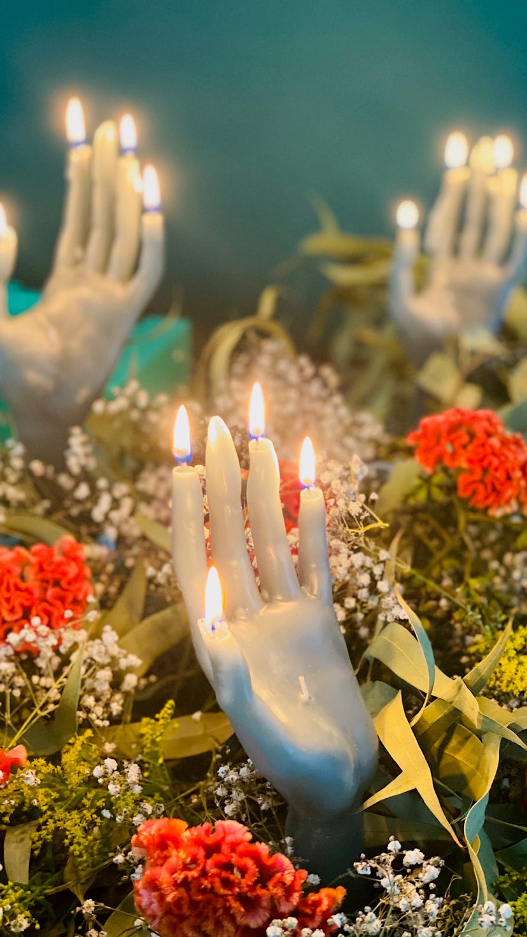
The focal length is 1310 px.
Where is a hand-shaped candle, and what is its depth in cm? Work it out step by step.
Position in the image: (277, 645)
Opposite edges: (210, 421), (342, 871)
Apparent size = sqrt((342 - 210)**2 + (871 - 421)**2) = 469 px
Real size ~ 20.0 cm
Distance from the camera = focal length * real size / apparent size = 1310 * 20.0 / 469 = 55.9 cm
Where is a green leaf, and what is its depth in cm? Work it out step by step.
Position in the image: (479, 819)
Opposite edges: (470, 931), (489, 734)
Apparent size = sqrt((489 - 470)**2 + (931 - 734)**2) = 198 px
Real size ~ 8.1 cm
Distance from the camera = focal length * real size / apparent size = 1310 * 8.1 / 198 = 53.6 cm
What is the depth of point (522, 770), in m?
0.623
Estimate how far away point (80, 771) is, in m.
0.587
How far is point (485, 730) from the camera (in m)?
0.568
